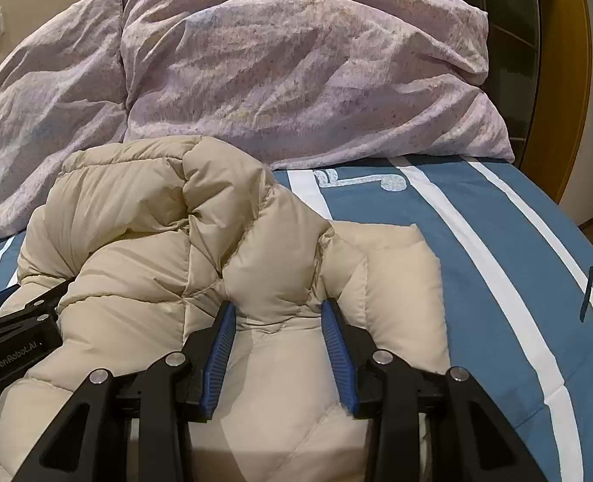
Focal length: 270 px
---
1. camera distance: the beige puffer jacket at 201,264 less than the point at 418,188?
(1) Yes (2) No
1
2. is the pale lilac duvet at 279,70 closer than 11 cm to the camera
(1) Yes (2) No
2
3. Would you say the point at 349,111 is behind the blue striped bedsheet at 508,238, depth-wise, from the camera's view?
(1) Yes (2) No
1
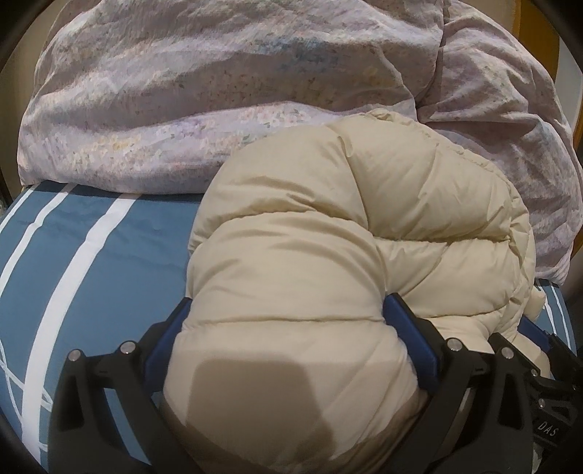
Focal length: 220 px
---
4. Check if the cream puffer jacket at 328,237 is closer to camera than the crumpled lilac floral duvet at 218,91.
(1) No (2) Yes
2
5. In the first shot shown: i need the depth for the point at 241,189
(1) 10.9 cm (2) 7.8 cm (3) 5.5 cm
1
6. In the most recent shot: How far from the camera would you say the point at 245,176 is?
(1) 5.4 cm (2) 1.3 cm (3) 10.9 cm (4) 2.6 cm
3
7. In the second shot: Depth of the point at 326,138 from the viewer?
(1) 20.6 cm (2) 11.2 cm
2
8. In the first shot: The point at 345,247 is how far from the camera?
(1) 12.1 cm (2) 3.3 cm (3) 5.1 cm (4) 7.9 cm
1
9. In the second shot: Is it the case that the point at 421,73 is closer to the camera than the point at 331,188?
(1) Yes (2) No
2
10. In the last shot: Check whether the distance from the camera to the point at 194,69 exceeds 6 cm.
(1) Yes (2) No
1
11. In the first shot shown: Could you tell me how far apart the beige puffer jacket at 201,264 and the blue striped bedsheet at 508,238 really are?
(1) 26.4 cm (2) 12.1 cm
1
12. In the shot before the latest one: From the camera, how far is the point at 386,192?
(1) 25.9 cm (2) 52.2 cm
1
